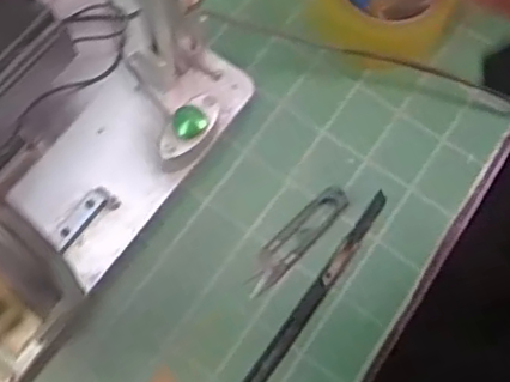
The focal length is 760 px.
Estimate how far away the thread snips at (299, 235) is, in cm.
54.0
